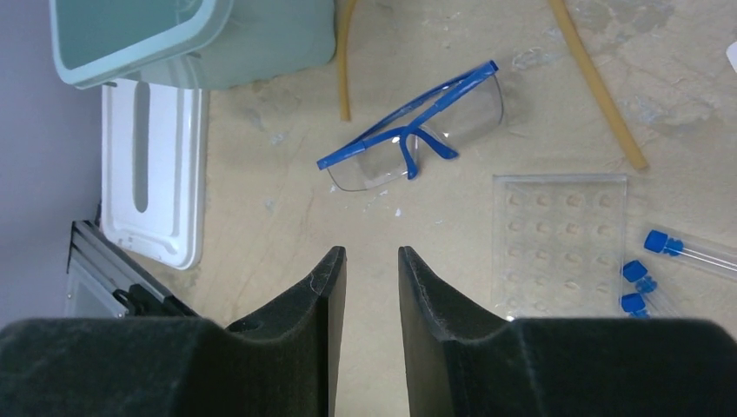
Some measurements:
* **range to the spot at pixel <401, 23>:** 31 cm
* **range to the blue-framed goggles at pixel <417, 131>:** 28 cm
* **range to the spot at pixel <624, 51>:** 23 cm
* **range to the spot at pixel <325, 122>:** 35 cm
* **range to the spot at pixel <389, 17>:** 31 cm
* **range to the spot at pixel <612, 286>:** 24 cm
